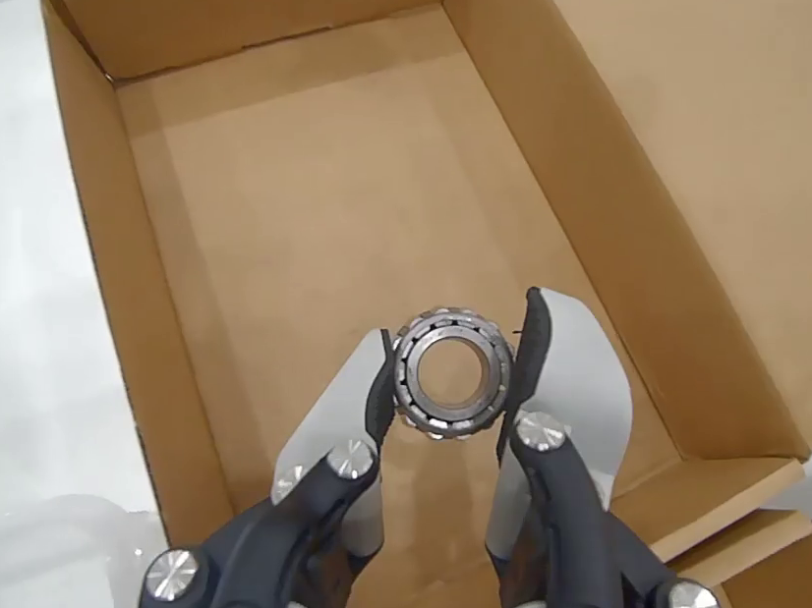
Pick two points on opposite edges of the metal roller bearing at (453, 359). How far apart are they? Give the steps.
True span ≈ 3.4 cm
Edge pixels: (451, 437), (455, 308)
Span in the image = √((455 - 451)² + (437 - 308)²) = 129 px
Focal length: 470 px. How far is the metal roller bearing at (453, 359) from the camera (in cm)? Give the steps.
Depth = focal length · true span / span in the image = 470 · 3.4 / 129 = 12.4 cm
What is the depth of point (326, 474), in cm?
8.5
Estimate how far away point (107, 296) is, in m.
0.162
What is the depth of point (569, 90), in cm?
22.0
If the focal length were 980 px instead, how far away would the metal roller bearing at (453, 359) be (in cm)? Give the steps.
Depth = focal length · true span / span in the image = 980 · 3.4 / 129 = 25.8 cm
